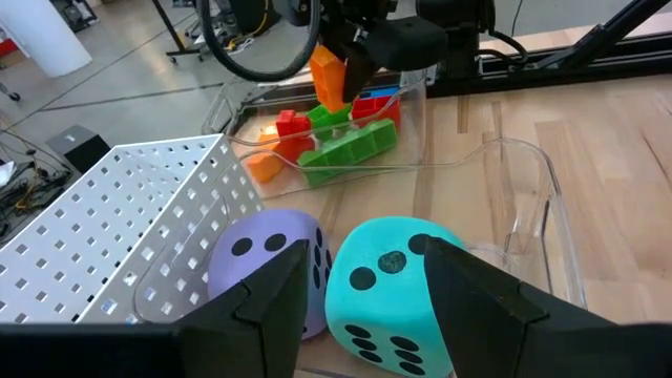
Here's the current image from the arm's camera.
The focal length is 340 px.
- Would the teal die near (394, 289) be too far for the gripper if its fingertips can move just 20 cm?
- nope
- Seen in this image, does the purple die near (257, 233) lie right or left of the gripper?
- left
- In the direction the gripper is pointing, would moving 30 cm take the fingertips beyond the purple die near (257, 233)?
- yep
